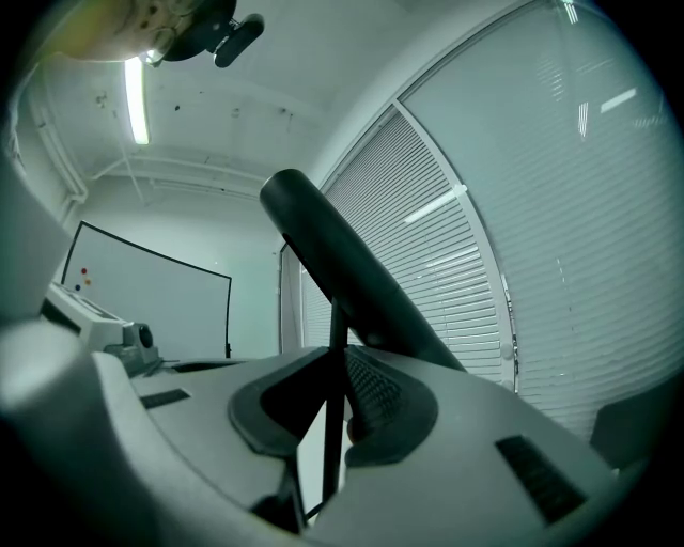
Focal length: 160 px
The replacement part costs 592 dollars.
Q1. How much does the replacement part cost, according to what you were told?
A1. 592 dollars

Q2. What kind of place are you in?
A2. An indoor room, like an office or lab

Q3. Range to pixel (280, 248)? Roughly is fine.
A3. 211 cm.

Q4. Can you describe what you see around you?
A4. I see a room through a round, wide-angle view, with a dark cylinder tilted across the middle, just beyond a pale grey and black gripper. A whiteboard stands on the left, and glass panels with horizontal blinds run along the right. A bright tube light hangs overhead.

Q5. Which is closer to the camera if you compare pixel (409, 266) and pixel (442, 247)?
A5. Pixel (442, 247).

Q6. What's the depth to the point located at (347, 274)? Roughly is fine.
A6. 11 cm.

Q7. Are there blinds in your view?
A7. Yes, there are horizontal blinds behind the glass.

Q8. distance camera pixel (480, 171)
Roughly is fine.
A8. 35 cm.

